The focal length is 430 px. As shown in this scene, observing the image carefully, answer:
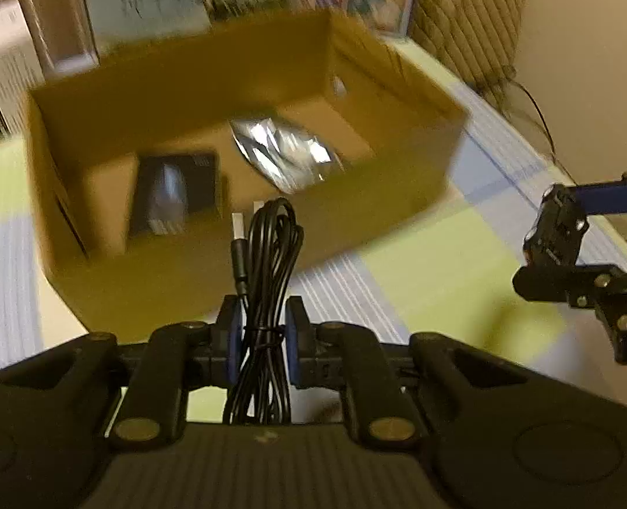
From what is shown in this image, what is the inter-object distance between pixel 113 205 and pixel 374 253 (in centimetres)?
25.5

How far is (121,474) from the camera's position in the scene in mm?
51

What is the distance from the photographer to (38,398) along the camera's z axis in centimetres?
6.2

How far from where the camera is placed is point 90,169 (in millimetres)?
406

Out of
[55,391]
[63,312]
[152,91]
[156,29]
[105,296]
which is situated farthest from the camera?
[156,29]

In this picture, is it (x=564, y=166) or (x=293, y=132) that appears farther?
(x=564, y=166)

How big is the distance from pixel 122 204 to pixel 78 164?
0.067 m

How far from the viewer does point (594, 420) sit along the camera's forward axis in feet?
0.193

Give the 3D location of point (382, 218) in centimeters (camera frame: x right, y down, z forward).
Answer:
(6.0, -3.0, 37.3)

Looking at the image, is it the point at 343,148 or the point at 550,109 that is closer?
the point at 343,148

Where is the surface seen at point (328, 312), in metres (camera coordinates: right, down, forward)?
(0.012, 0.048, 0.363)

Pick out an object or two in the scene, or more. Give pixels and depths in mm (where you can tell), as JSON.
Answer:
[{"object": "shiny silver pouch", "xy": [285, 153], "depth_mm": 411}, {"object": "bundled black cable", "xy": [267, 255]}, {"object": "dark packet", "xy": [173, 195], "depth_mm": 357}, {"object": "cardboard box", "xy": [220, 155]}]

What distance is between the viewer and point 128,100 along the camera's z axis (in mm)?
368

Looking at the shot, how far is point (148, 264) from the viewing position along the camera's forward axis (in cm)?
24.4

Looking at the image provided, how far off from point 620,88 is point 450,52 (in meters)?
0.403

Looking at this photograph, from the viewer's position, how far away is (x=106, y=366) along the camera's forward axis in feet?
0.275

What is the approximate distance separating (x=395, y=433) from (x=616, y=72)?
3.270 feet

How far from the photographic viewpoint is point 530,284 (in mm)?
193
